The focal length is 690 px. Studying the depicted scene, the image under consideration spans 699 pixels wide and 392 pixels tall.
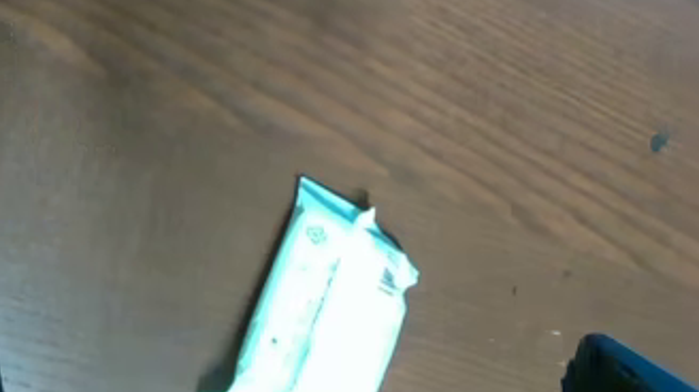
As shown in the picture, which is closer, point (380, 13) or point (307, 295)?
point (307, 295)

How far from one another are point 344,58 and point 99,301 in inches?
7.07

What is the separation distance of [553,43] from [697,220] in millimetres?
155

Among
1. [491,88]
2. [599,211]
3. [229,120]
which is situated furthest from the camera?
[599,211]

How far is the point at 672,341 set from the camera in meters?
0.47

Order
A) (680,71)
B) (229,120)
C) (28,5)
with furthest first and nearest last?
(680,71) > (229,120) > (28,5)

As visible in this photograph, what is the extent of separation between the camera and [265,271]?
1.173 ft

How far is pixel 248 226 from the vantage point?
0.35m

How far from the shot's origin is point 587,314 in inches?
17.32

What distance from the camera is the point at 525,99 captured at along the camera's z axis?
1.407 feet

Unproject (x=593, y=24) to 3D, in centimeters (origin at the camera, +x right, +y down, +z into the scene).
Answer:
(15.6, -11.1, 45.3)

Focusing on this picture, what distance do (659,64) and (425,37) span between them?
0.582 feet

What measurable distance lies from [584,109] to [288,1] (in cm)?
20.3

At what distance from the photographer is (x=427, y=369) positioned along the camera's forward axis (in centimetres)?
39.4

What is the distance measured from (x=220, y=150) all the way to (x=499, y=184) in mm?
168

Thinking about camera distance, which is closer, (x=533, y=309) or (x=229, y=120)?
(x=229, y=120)

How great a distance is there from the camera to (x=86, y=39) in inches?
12.67

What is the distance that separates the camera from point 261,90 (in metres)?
0.36

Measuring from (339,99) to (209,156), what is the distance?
80mm

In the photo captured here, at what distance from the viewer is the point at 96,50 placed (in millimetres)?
324

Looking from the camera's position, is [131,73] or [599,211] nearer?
[131,73]

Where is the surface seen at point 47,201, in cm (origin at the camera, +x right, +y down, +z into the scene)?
(-14.2, 0.3, 31.3)

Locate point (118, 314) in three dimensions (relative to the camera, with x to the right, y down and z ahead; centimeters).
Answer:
(-11.0, 5.6, 32.6)
